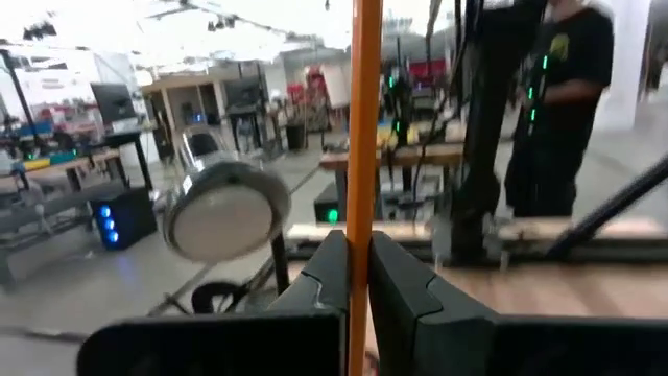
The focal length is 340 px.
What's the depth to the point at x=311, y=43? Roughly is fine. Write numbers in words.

five hundred eighteen centimetres

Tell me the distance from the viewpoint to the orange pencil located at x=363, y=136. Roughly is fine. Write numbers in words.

nine centimetres

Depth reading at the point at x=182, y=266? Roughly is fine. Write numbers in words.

two hundred seventy-two centimetres

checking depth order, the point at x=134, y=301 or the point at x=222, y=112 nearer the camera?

the point at x=134, y=301

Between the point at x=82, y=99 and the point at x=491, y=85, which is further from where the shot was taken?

the point at x=82, y=99

